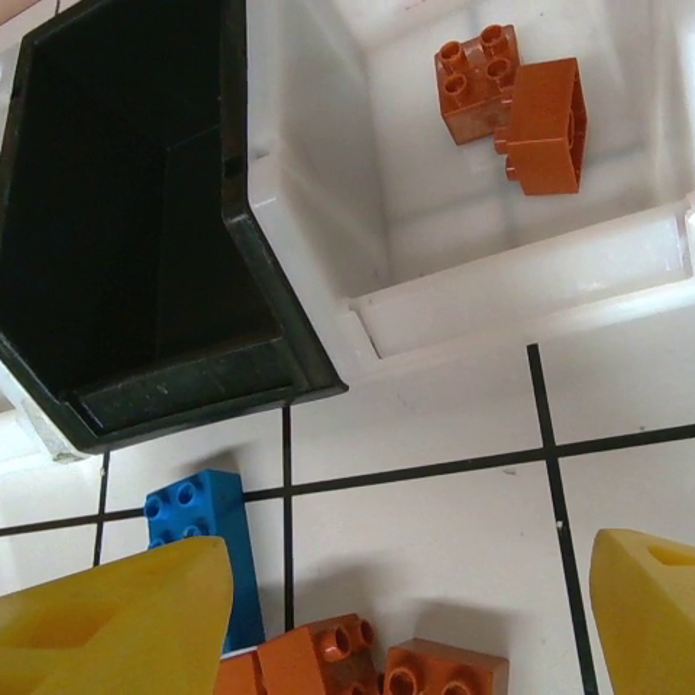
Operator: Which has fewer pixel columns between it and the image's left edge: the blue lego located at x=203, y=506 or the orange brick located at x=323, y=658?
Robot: The blue lego.
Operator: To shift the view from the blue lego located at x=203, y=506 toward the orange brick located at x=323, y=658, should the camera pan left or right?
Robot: Right.
